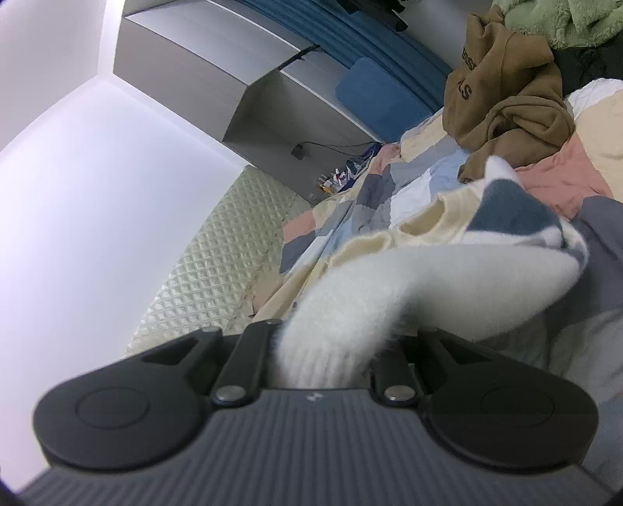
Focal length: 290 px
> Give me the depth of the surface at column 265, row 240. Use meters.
1.592 m.
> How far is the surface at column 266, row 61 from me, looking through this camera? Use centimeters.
162.4 cm.
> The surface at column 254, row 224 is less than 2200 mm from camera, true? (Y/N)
Y.
